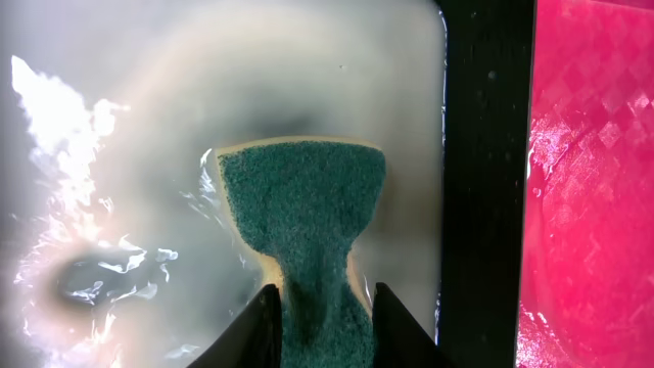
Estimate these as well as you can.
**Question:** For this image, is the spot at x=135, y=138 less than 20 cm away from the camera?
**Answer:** Yes

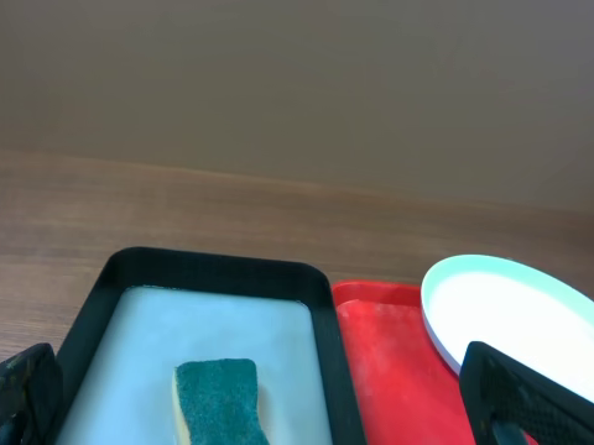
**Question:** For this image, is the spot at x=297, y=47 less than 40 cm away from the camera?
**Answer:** No

